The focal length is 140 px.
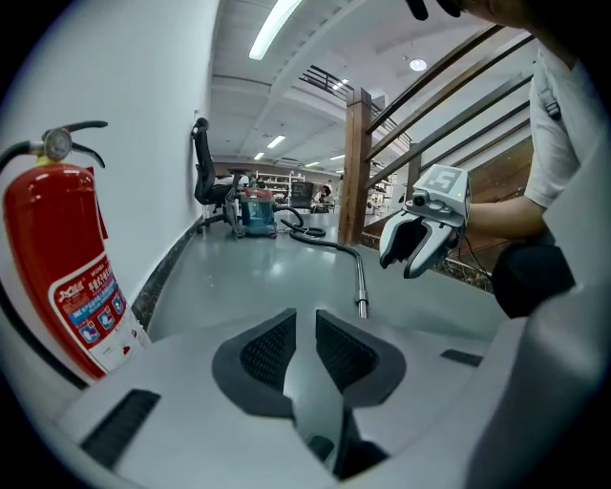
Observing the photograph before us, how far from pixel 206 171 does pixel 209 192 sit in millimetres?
212

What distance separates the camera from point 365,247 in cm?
116.4

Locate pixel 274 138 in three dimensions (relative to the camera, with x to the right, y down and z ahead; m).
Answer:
(-1.033, -3.454, 4.201)

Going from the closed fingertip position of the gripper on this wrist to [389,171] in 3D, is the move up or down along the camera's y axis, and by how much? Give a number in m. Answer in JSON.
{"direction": "up", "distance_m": 0.531}

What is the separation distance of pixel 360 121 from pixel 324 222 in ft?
5.04

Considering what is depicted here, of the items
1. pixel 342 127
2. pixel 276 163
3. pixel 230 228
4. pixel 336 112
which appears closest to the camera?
pixel 230 228

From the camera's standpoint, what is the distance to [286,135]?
414.0 centimetres

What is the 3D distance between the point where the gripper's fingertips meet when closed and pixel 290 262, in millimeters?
743

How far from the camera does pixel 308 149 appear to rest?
16.490ft

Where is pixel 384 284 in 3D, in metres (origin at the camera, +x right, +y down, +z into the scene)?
(0.388, 0.211, 0.640)

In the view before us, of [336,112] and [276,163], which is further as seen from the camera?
[276,163]

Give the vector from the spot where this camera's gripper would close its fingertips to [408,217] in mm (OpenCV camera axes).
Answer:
(170, -95, 106)

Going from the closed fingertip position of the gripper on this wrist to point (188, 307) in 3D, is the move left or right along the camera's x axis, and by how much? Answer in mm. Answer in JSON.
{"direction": "left", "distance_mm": 425}

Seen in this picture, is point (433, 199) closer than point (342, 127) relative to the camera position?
Yes

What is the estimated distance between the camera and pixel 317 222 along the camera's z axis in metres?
2.25

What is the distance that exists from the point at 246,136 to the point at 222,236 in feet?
15.19

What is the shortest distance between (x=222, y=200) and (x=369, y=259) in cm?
145.0

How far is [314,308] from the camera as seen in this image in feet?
1.59

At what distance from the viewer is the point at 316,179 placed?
19.098ft

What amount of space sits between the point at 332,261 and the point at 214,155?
6.84 meters

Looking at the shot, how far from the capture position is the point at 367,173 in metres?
1.04

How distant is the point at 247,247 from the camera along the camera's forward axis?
1023mm

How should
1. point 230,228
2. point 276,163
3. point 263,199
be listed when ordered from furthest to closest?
point 276,163 > point 230,228 > point 263,199

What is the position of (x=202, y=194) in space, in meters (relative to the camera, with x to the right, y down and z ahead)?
(-0.980, -0.451, 1.176)

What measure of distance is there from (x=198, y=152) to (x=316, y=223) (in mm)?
1759

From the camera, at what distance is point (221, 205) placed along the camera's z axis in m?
1.42
